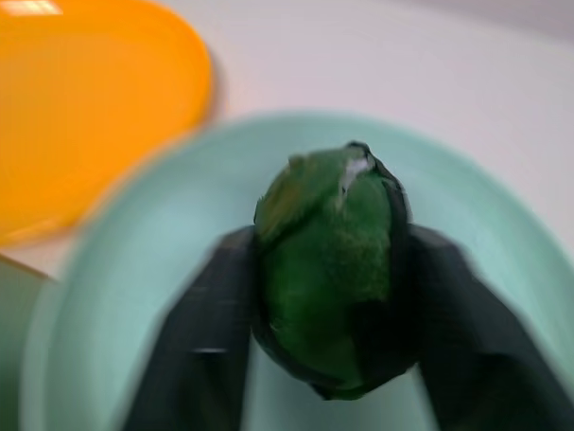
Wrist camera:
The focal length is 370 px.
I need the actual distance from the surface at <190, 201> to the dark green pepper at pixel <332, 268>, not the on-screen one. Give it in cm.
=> 10.3 cm
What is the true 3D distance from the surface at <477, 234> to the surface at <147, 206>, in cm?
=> 14.0 cm
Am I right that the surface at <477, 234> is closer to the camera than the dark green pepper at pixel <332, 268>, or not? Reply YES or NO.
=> NO
